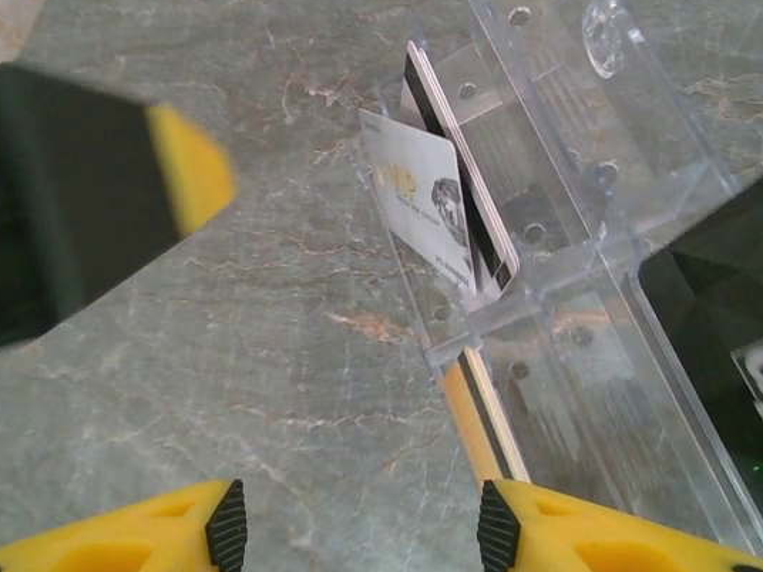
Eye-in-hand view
Operator: Calculate the tool-frame translation, excluding approach, that aligns the gripper with the black card located at <753, 343>.
Robot: right 8.1 cm / up 1.3 cm
Operator: Measured only along the gripper's pointing direction, how far away from the fingertips is the black card located at <753, 343>?
Robot: about 3.0 cm
